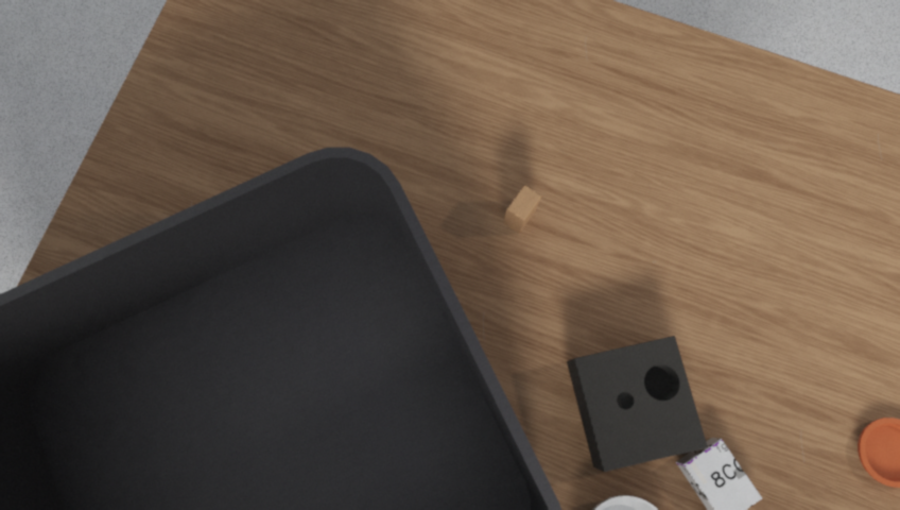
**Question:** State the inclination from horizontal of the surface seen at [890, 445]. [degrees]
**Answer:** approximately 0 deg

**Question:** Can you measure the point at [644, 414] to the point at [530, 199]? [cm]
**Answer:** approximately 22 cm

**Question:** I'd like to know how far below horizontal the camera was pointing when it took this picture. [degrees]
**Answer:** approximately 77 deg

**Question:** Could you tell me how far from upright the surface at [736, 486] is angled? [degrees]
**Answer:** approximately 90 deg

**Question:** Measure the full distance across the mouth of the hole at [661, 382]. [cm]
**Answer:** approximately 3 cm

